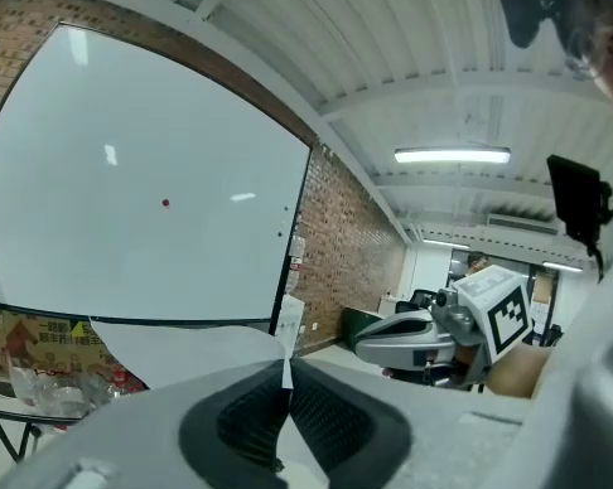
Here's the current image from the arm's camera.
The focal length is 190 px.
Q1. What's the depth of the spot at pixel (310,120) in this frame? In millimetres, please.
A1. around 1870 millimetres

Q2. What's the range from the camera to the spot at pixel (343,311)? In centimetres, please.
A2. around 288.0 centimetres

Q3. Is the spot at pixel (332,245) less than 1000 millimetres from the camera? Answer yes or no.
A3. no

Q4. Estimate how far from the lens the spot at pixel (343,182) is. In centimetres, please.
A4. around 251.2 centimetres

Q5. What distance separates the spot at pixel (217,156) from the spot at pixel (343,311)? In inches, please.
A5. around 110.7 inches

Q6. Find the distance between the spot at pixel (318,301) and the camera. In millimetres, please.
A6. around 2289 millimetres

